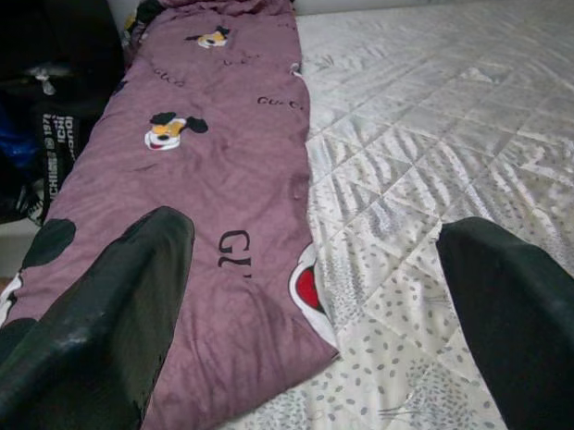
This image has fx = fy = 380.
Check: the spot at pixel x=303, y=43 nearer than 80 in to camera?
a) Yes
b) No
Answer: a)
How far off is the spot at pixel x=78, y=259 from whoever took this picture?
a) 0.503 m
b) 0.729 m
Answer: a)
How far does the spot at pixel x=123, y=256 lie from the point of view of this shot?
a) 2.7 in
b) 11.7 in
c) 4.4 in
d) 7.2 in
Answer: a)
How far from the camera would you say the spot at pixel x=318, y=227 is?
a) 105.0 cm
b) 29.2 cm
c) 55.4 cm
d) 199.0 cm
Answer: c)
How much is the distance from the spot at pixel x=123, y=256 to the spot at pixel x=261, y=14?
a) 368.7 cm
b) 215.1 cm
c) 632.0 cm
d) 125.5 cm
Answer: d)
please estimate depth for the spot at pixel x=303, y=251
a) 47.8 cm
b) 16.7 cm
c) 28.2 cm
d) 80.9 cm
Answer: a)
